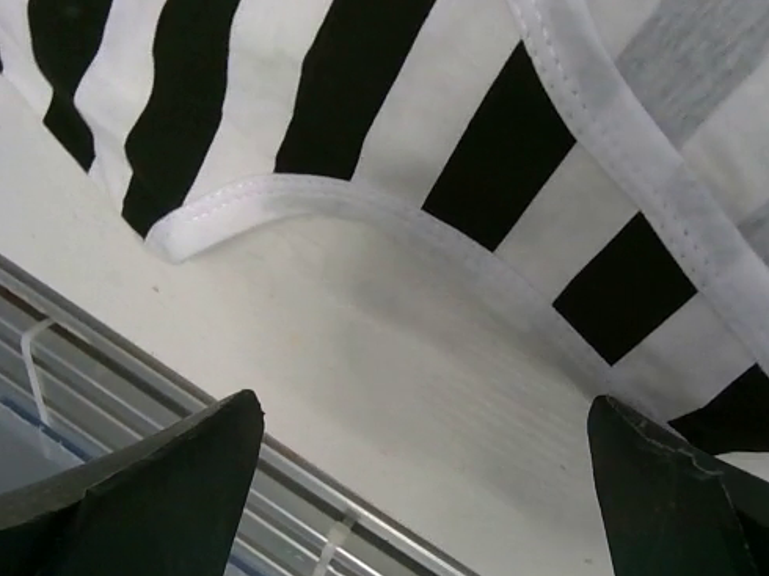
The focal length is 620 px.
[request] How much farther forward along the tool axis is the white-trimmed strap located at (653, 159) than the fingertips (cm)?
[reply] 2.3 cm
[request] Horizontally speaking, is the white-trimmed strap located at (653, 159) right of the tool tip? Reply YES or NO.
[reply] YES
